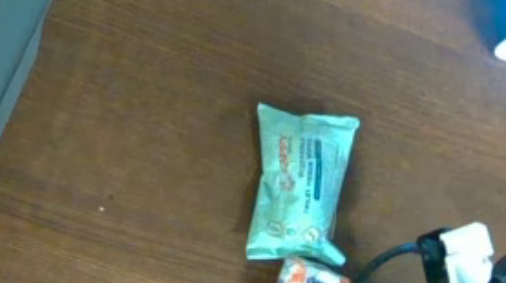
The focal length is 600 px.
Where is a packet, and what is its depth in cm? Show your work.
Position in the image: (307, 141)
Opposite edges: (297, 255), (308, 116)
Apparent size = sqrt((308 - 297)^2 + (255 - 116)^2) = 139 px
Real size: about 11.4 cm
Depth = focal length * real size / apparent size = 600 * 11.4 / 139 = 49.2 cm
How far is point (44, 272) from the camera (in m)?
0.457
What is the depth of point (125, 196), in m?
0.480
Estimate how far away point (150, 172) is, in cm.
48.8
